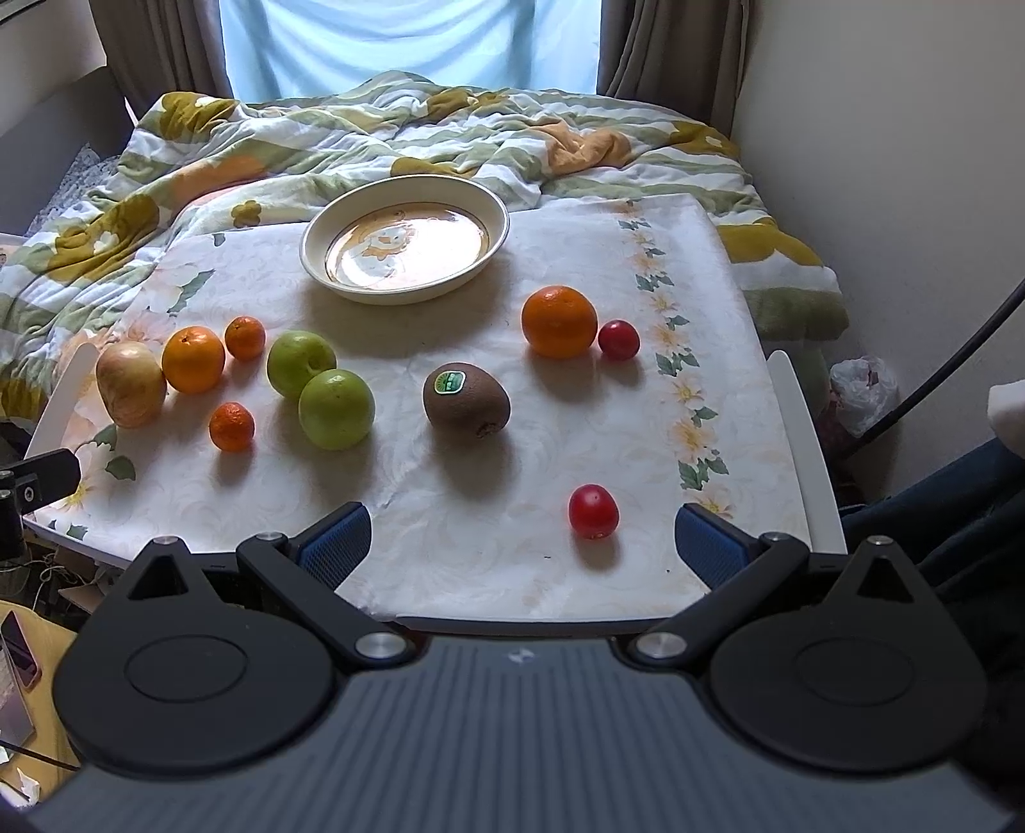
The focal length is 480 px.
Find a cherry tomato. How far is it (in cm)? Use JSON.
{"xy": [592, 507], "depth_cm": 27.2}
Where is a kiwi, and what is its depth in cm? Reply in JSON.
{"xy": [464, 400], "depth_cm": 29.2}
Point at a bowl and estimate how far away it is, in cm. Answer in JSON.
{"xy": [410, 238], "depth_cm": 44.3}
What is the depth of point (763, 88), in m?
0.968
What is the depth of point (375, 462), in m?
0.306
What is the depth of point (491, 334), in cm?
37.7
